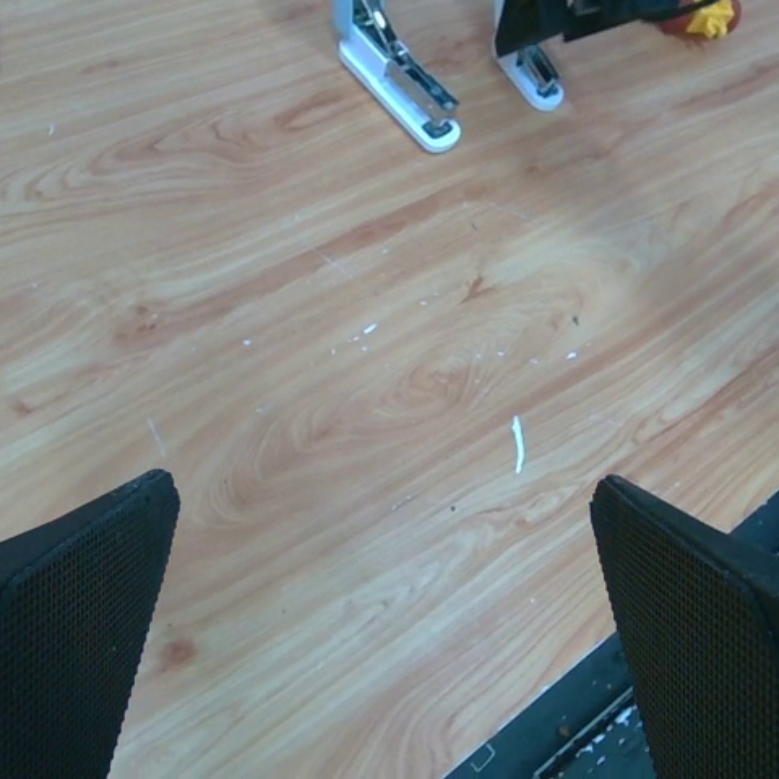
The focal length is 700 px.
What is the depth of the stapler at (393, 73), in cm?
45.4
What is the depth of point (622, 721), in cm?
35.4
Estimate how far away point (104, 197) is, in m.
0.40
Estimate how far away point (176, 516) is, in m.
0.15
